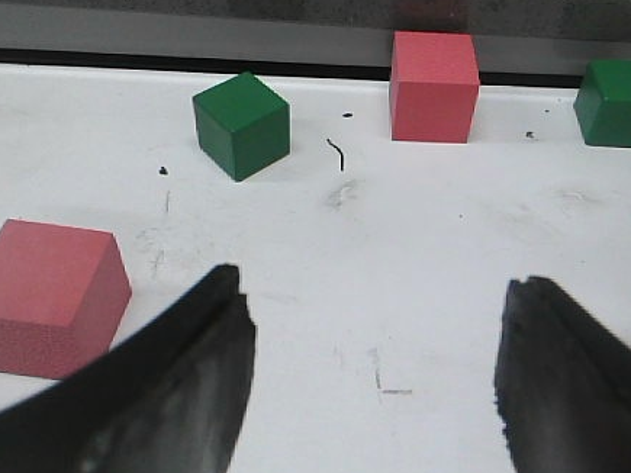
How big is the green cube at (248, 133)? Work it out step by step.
True size ≈ 6.6 cm
Edges: (223, 83), (265, 167)
Size in the image = √((265 - 223)² + (167 - 83)²) = 94 px
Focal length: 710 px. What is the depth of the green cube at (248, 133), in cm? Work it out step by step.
Distance = focal length · true size / size in the image = 710 · 6.6 / 94 = 49.9 cm
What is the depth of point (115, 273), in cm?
40.1
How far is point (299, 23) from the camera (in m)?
0.56
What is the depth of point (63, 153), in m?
0.51
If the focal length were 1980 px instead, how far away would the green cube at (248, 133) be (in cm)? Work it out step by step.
Distance = focal length · true size / size in the image = 1980 · 6.6 / 94 = 139.0 cm
